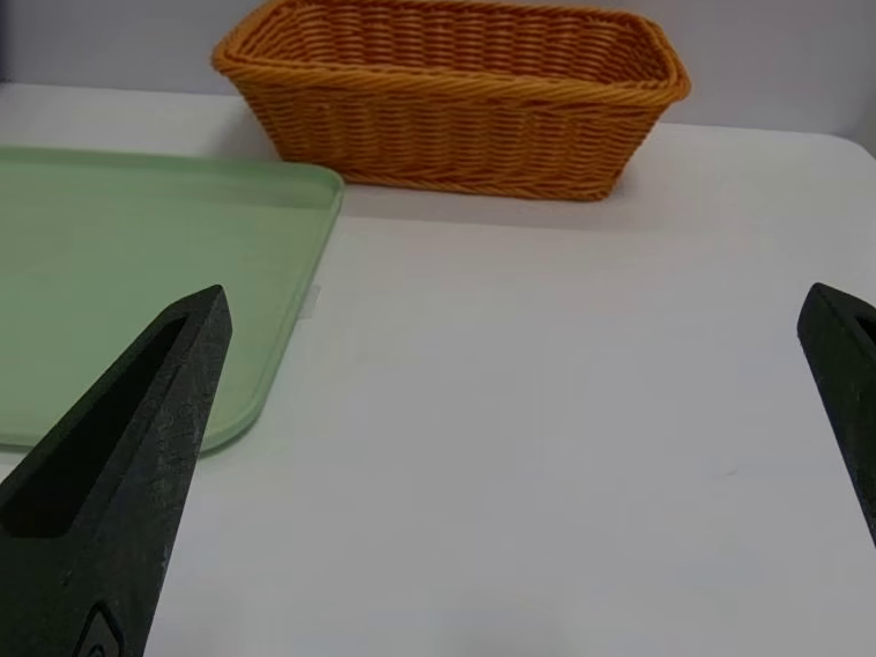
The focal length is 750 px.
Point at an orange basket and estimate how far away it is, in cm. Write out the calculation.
Position in the image: (452, 94)
Opposite edges: (233, 83), (665, 109)
Span in the image = √((665 - 233)² + (109 - 83)²) = 433 px
Physical span ≈ 25.8 cm
Distance from the camera = focal length · physical span / span in the image = 750 · 25.8 / 433 = 44.7 cm
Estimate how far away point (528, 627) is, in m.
0.247
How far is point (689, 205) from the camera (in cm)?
50.3
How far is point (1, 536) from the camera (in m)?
0.072
